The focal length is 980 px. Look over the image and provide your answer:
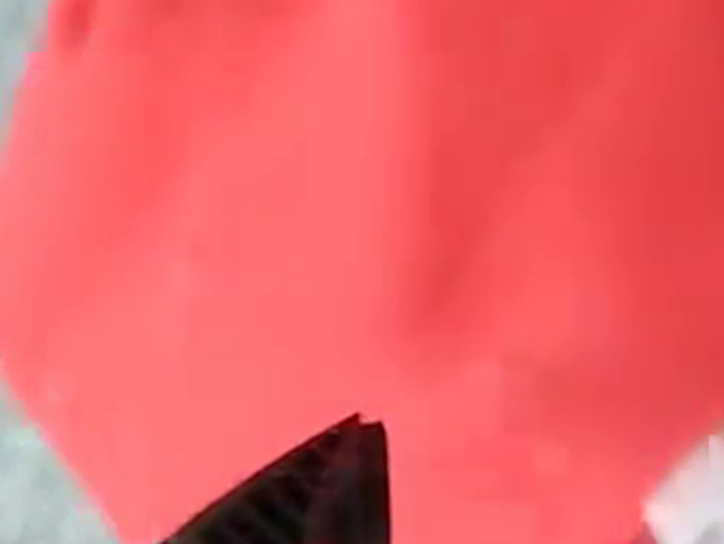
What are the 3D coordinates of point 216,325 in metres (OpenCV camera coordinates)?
(-0.033, 0.012, 0.227)

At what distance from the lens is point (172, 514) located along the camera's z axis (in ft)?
0.833

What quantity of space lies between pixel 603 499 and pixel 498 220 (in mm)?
55

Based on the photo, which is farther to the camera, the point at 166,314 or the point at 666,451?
the point at 166,314

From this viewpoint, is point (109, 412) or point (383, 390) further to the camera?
point (109, 412)

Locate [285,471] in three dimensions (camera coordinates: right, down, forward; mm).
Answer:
(-9, 24, 120)

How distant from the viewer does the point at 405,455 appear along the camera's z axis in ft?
0.660

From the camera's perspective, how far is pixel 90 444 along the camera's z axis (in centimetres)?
26.7

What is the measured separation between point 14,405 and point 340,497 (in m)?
0.189

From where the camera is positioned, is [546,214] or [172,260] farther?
[172,260]

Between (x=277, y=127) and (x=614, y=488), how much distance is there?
9.6cm

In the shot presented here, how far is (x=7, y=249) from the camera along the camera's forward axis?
0.261 meters

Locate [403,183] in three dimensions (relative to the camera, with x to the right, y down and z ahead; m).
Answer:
(0.008, -0.016, 0.183)

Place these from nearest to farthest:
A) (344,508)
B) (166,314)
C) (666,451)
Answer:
(344,508)
(666,451)
(166,314)

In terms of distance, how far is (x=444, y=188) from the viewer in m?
0.179

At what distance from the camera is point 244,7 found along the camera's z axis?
0.199 m

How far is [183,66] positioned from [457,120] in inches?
2.64

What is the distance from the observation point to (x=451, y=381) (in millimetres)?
190

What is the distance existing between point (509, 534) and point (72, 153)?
0.428 feet

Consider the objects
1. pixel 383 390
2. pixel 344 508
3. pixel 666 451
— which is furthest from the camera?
pixel 383 390

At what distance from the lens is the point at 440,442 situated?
196 mm

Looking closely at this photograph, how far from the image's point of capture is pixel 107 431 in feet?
0.857

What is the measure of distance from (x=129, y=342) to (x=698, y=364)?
142mm
